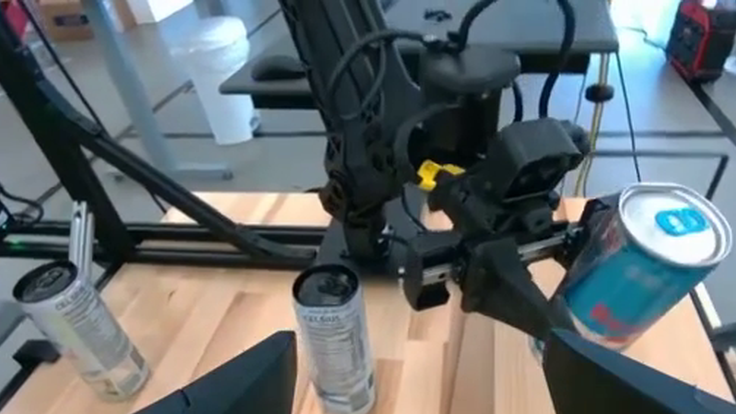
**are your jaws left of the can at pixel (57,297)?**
no

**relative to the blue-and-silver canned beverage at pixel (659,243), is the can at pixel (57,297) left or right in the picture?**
left

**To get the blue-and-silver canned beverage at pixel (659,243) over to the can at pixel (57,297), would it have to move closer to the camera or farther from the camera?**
farther

